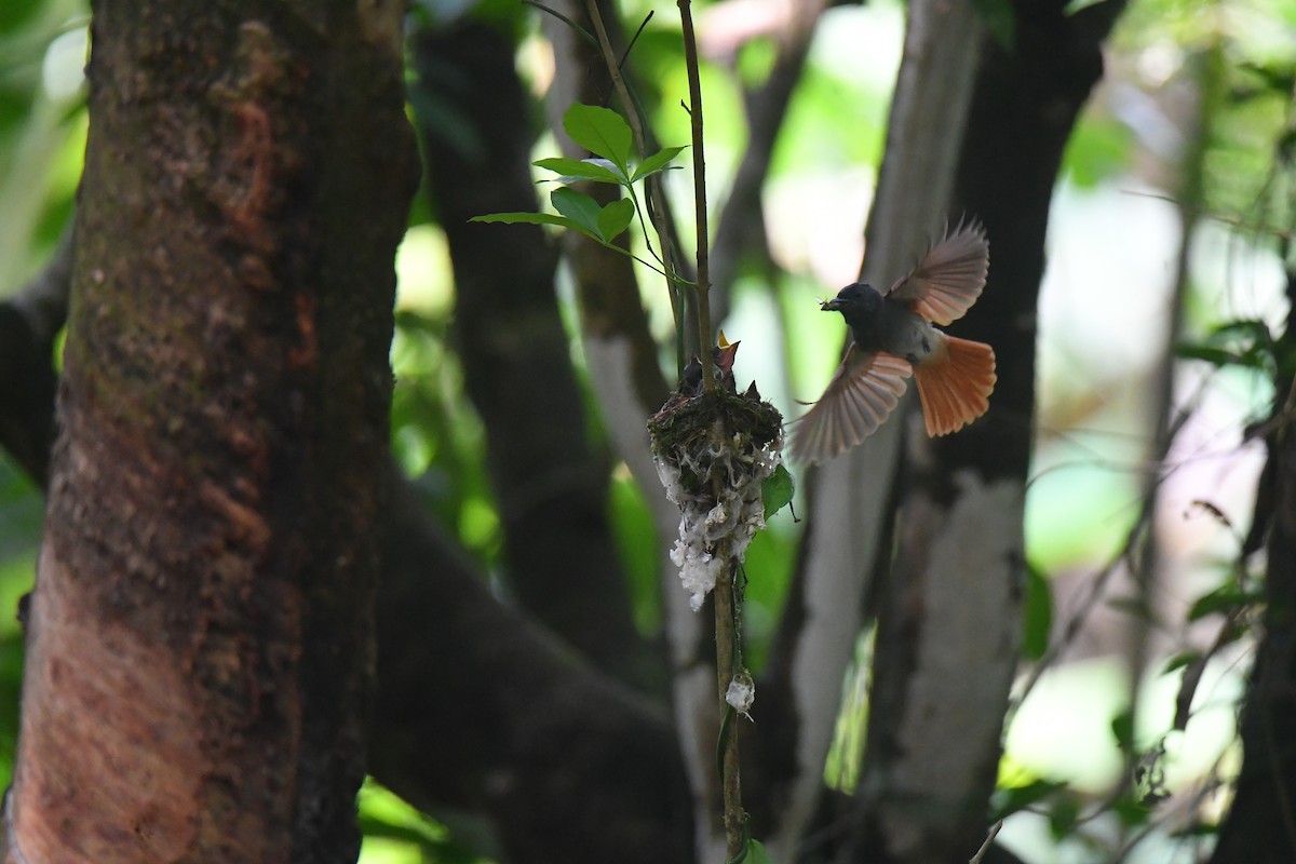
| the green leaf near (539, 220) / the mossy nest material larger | the mossy nest material |
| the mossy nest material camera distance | 45.5 in |
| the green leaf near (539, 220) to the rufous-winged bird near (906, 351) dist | 9.9 in |
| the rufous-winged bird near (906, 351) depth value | 48.2 in |
